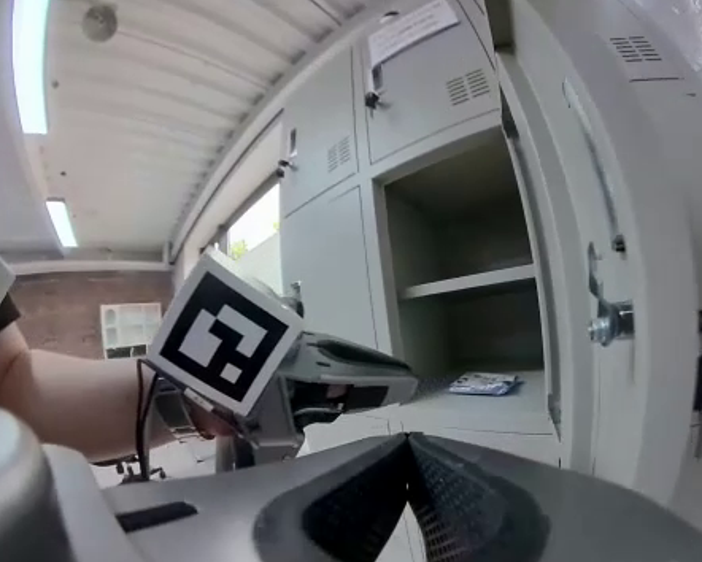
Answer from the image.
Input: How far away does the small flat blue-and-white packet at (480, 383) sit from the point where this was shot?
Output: approx. 35.3 cm
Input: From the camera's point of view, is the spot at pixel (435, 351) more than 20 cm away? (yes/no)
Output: yes
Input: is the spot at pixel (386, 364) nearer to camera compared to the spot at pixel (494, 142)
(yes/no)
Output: yes
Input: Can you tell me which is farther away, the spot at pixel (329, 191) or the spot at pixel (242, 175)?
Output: the spot at pixel (242, 175)
